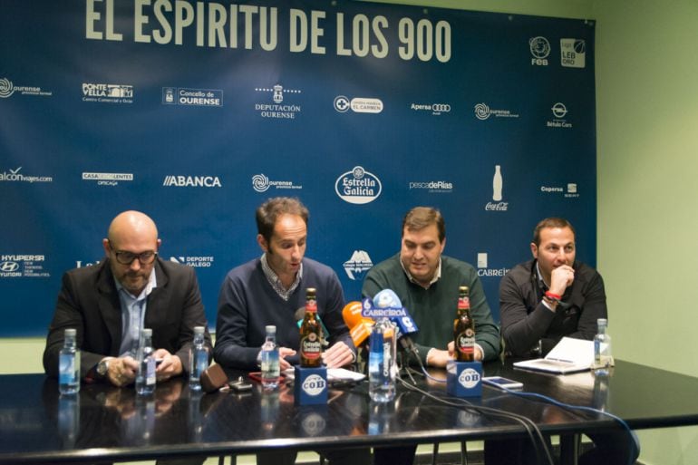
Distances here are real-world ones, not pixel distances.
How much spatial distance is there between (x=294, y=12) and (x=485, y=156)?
5.03 feet

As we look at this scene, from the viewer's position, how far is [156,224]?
3865 mm

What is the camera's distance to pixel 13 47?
3721 millimetres

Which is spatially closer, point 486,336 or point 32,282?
point 486,336

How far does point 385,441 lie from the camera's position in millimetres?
1633

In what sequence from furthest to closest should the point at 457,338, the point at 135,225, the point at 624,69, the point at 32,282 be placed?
1. the point at 624,69
2. the point at 32,282
3. the point at 135,225
4. the point at 457,338

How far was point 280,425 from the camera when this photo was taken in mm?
1733

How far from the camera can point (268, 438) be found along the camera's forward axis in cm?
161

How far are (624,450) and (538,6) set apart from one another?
322 centimetres

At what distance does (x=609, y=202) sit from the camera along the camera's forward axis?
4.47 m

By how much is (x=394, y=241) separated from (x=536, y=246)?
110cm

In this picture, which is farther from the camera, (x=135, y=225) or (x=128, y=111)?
(x=128, y=111)

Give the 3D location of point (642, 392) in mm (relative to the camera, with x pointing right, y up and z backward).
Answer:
(955, -523, -2178)

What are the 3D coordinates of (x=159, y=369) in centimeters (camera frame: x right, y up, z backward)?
(-64, -46, -226)

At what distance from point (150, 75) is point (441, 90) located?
182 centimetres

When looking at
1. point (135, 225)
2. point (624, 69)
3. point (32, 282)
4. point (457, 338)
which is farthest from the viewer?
point (624, 69)

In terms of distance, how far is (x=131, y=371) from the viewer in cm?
220

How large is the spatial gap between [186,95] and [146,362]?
2.24 meters

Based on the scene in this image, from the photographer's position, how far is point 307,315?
2021 mm

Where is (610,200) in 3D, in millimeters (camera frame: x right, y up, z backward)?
(1745, 212, -4461)

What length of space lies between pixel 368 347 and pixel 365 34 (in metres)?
2.53

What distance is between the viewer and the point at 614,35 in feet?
14.7

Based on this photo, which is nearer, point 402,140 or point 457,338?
point 457,338
